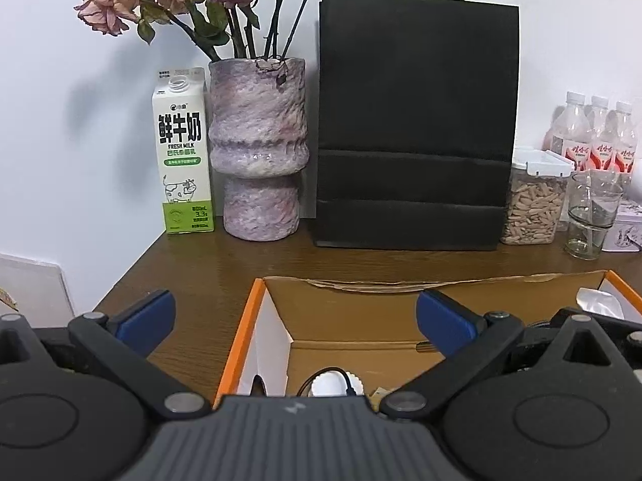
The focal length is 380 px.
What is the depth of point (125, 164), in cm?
62.2
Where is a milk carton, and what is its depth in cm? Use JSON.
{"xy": [179, 114], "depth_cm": 48.1}
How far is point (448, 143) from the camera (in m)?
0.439
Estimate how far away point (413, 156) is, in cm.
45.2
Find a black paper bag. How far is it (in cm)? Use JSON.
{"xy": [419, 77], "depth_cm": 42.3}
